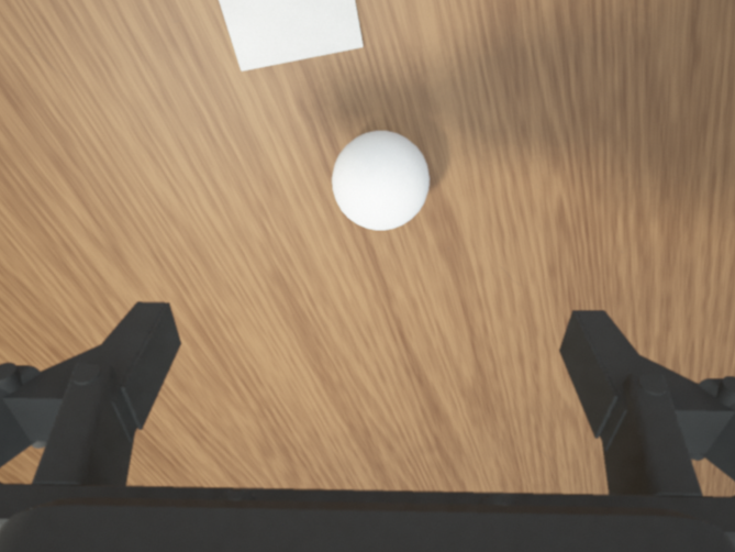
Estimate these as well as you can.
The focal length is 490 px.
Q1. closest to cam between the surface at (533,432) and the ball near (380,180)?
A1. The ball near (380,180)

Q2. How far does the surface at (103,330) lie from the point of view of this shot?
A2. 11.0 inches

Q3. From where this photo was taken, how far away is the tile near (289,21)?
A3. 7.4 inches

